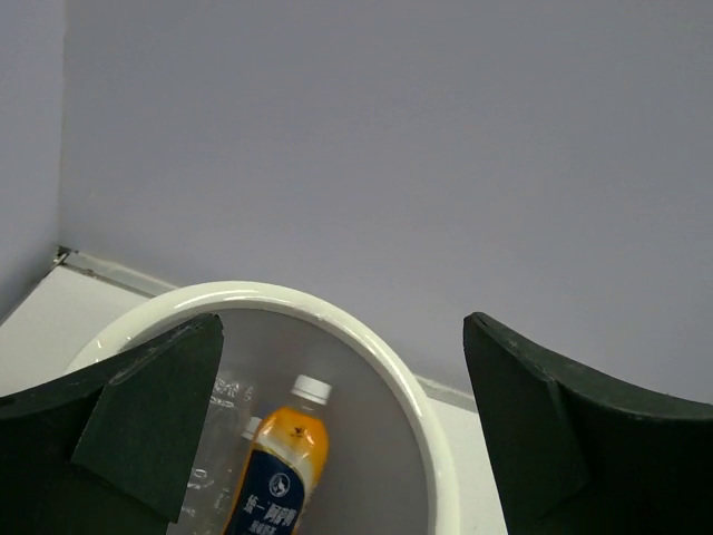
<question>Camera distance of the spot at pixel (403,117) in m? Format: JSON</question>
<answer>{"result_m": 0.477}</answer>
<question>Depth ordering question: the spot at pixel (435,37) in front of the spot at pixel (121,303) relative to the camera? Format: JSON</question>
<answer>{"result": true}</answer>
<question>Tell me the distance from the viewpoint to the spot at pixel (626,245). In m, please. Format: JSON</question>
<answer>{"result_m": 0.567}</answer>
